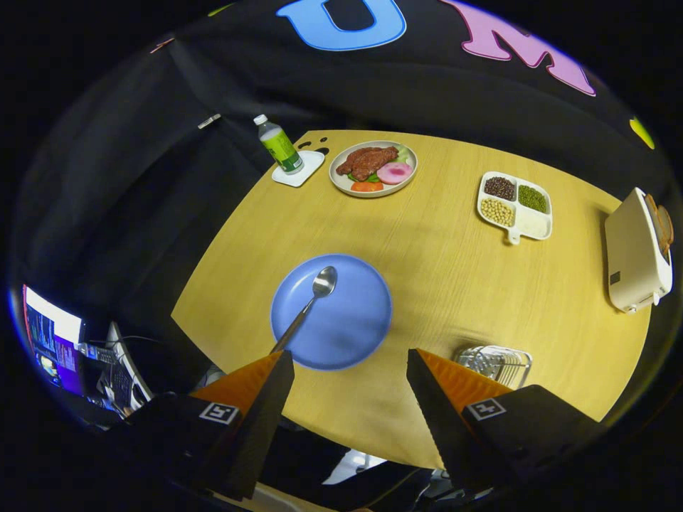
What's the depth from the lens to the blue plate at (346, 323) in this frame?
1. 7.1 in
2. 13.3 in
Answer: 2.
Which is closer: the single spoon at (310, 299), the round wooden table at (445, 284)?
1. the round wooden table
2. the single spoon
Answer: 1.
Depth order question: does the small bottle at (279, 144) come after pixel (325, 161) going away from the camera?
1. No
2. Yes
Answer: 1.
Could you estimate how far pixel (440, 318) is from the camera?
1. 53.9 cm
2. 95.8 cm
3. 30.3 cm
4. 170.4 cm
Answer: 3.
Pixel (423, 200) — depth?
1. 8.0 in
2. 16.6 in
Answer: 2.
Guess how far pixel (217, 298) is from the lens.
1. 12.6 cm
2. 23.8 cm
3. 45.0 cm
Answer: 3.
